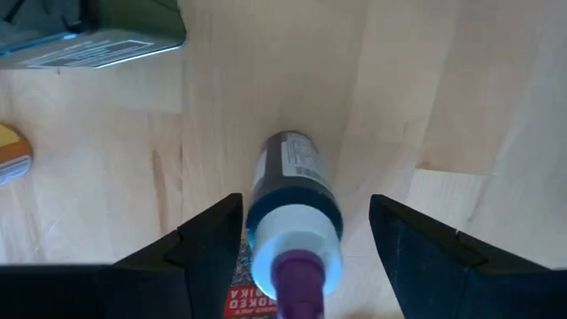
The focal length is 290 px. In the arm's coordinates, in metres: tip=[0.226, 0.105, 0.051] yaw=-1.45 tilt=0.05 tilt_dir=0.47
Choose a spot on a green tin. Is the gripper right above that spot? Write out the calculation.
Green tin: pixel (89, 36)
Where the gripper would land: (310, 207)
Error right in the image ≈ -0.067 m
Error up in the image ≈ 0.059 m
Image right, in the arm's axes = (cos(yaw), sin(yaw)) = (cos(-1.45), sin(-1.45)) = (0.121, -0.993)
Image up, in the arm's axes = (-sin(yaw), cos(yaw)) = (0.993, 0.121)
Move = error right × image right + error up × image up = -0.067 × (0.121, -0.993) + 0.059 × (0.993, 0.121) = (0.050, 0.074) m
Goal = tip + move = (0.226, 0.105) + (0.050, 0.074) = (0.276, 0.179) m
Distance to move = √(0.050² + 0.074²) = 0.089 m
Lined up (within 0.02 m)? 0.089 ≥ 0.02, so no
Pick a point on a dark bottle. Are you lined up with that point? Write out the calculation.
Dark bottle: pixel (288, 173)
Where the gripper would land: (310, 207)
Error right in the image ≈ -0.008 m
Error up in the image ≈ 0.013 m
Image right, in the arm's axes = (cos(yaw), sin(yaw)) = (cos(-1.45), sin(-1.45)) = (0.121, -0.993)
Image up, in the arm's axes = (-sin(yaw), cos(yaw)) = (0.993, 0.121)
Move = error right × image right + error up × image up = -0.008 × (0.121, -0.993) + 0.013 × (0.993, 0.121) = (0.012, 0.010) m
Goal = tip + move = (0.226, 0.105) + (0.012, 0.010) = (0.238, 0.115) m
Distance to move = √(0.012² + 0.010²) = 0.016 m
Lined up (within 0.02 m)? 0.016 < 0.02, so yes
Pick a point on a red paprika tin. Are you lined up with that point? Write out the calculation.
Red paprika tin: pixel (244, 297)
Where the gripper would land: (310, 207)
Error right in the image ≈ -0.031 m
Error up in the image ≈ -0.062 m
Image right, in the arm's axes = (cos(yaw), sin(yaw)) = (cos(-1.45), sin(-1.45)) = (0.121, -0.993)
Image up, in the arm's axes = (-sin(yaw), cos(yaw)) = (0.993, 0.121)
Move = error right × image right + error up × image up = -0.031 × (0.121, -0.993) + (-0.062) × (0.993, 0.121) = (-0.065, 0.023) m
Goal = tip + move = (0.226, 0.105) + (-0.065, 0.023) = (0.161, 0.128) m
Distance to move = √((-0.065)² + 0.023²) = 0.069 m
Lined up (within 0.02 m)? 0.069 ≥ 0.02, so no
